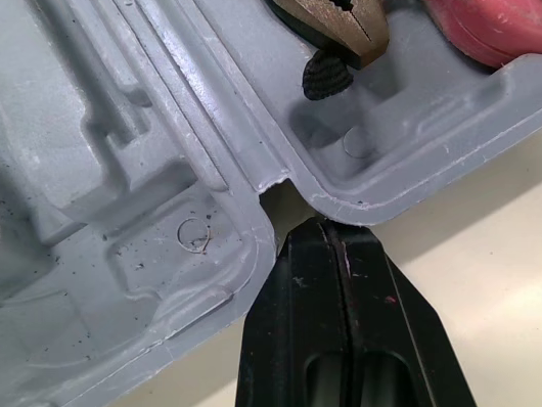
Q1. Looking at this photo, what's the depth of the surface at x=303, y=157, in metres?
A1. That's 0.085 m.

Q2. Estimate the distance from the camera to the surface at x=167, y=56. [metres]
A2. It's 0.092 m away.

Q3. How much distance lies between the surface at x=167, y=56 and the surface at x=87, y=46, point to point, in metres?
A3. Roughly 0.024 m.

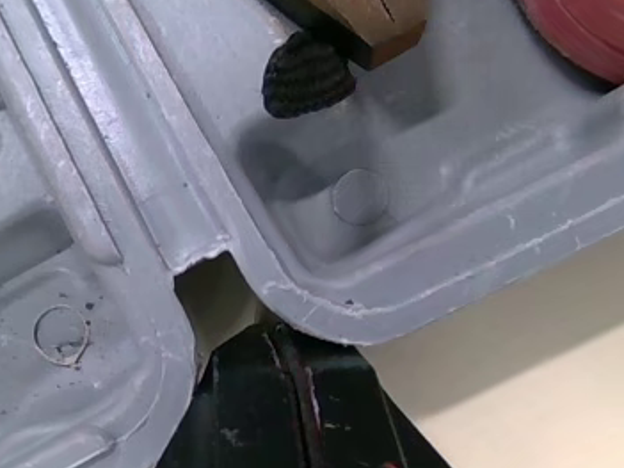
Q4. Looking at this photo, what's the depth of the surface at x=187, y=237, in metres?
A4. That's 0.085 m.

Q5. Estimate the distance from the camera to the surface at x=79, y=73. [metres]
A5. It's 0.090 m away.

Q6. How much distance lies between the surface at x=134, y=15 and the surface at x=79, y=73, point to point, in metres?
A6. Roughly 0.011 m.

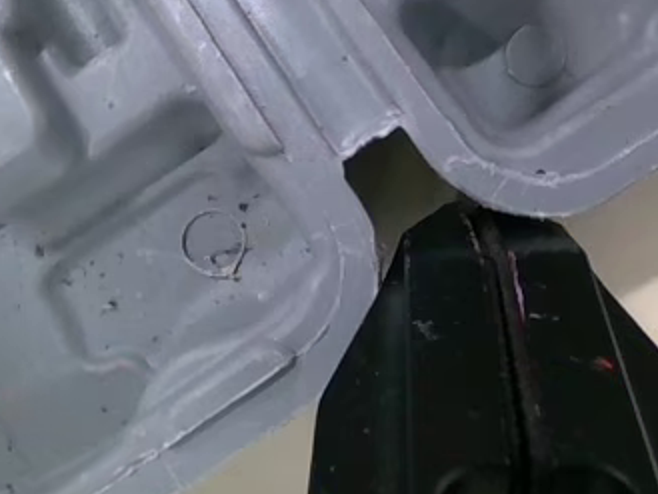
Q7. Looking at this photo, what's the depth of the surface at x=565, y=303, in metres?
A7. That's 0.072 m.

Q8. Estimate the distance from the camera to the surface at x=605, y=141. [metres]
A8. It's 0.084 m away.

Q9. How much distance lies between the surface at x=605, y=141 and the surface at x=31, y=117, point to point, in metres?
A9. Roughly 0.064 m.

